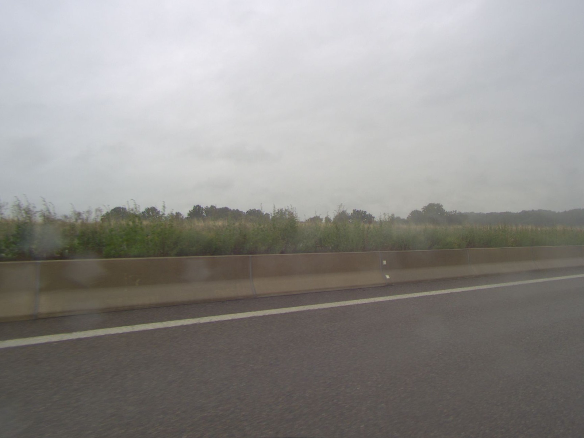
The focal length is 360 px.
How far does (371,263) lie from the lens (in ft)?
28.9

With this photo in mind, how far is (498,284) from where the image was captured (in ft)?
28.7

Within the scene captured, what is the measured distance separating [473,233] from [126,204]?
35.3ft

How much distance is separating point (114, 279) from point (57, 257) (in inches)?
52.9

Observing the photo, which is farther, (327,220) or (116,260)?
(327,220)

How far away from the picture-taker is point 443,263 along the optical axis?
33.1 ft

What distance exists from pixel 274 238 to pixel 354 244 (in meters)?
2.22

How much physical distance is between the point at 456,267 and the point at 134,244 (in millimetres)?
8423

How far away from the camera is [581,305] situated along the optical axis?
6.65 metres

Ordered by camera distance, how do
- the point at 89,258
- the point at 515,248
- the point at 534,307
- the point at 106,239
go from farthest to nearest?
the point at 515,248 > the point at 106,239 > the point at 534,307 > the point at 89,258

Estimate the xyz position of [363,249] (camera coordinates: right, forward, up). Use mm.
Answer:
(1747, 8757, -722)

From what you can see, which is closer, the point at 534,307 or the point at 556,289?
the point at 534,307

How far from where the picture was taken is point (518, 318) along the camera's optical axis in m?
5.56

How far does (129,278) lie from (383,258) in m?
5.84

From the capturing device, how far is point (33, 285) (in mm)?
5473

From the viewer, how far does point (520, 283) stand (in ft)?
29.8

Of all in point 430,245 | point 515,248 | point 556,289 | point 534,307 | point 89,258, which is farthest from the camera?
point 515,248

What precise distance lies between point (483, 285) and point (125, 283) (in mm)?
7853

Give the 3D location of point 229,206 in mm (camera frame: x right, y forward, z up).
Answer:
(-1335, 7634, 252)

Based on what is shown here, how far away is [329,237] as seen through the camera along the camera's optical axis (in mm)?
8868

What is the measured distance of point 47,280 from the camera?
5525 mm

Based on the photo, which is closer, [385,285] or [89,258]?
[89,258]

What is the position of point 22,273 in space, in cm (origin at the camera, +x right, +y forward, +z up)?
(-402, 538, -78)
